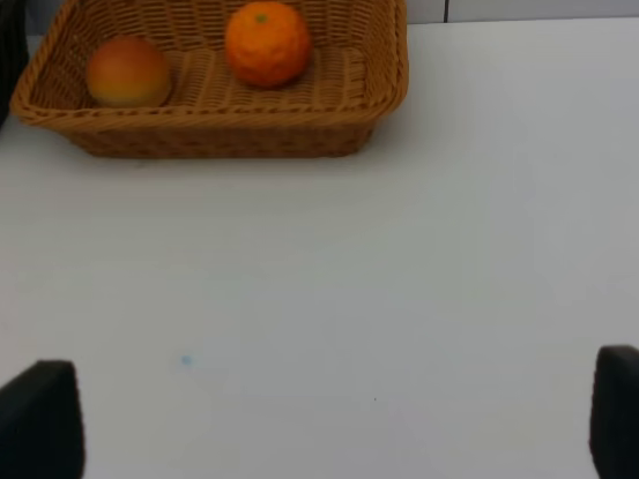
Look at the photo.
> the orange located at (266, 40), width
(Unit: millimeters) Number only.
69
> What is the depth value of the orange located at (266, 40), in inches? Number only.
22.0
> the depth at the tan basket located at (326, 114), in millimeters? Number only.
489
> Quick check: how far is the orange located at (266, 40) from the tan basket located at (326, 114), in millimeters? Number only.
109
